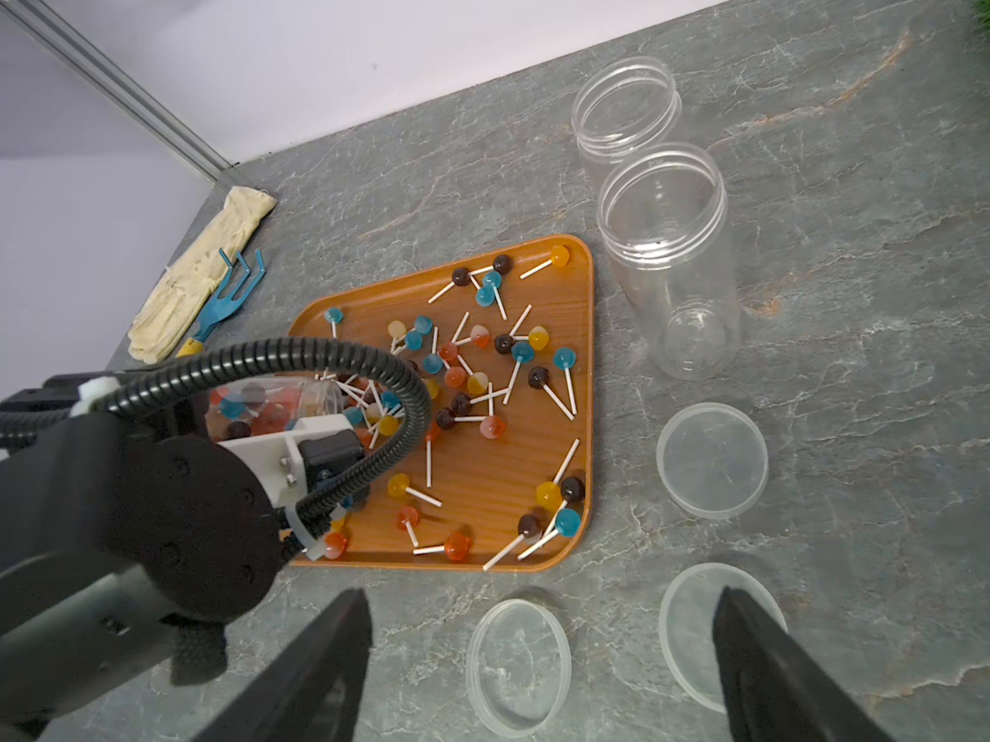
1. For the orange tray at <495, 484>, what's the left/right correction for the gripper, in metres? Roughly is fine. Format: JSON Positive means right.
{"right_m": -0.03}
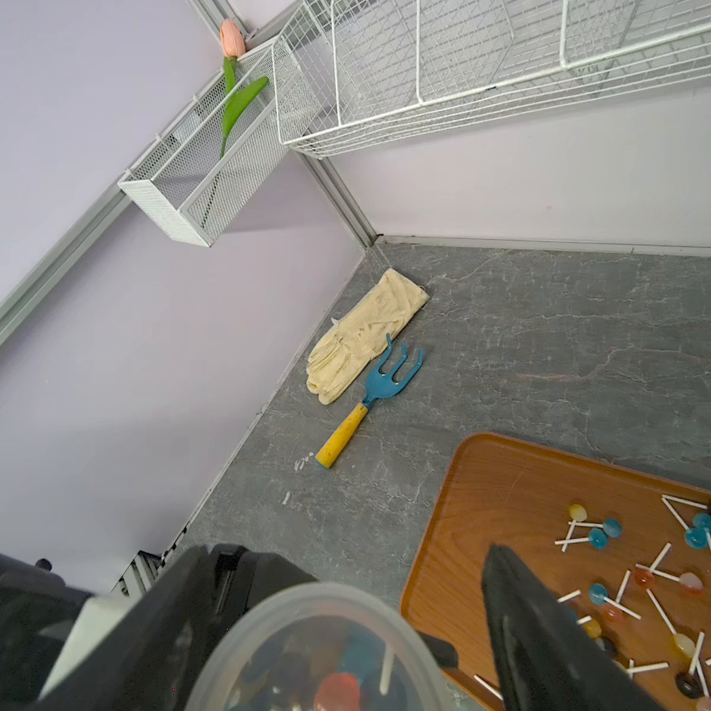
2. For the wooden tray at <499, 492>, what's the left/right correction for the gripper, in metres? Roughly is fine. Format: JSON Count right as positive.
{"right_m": 0.16}
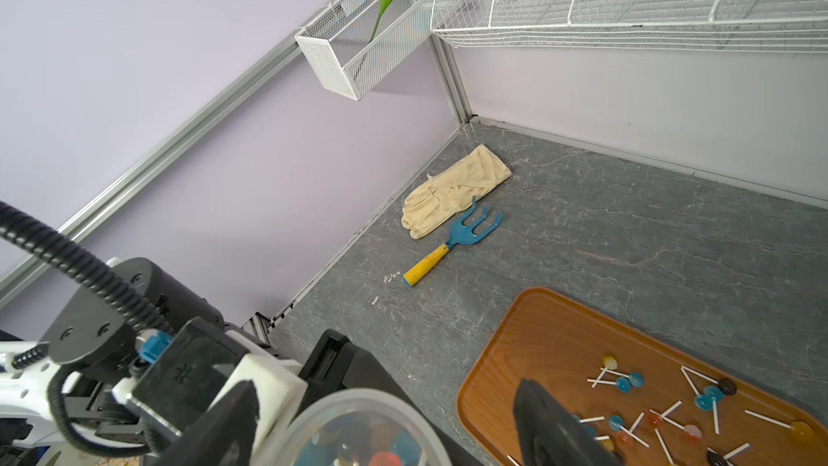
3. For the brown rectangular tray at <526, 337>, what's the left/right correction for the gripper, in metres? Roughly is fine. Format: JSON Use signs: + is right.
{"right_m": 0.20}
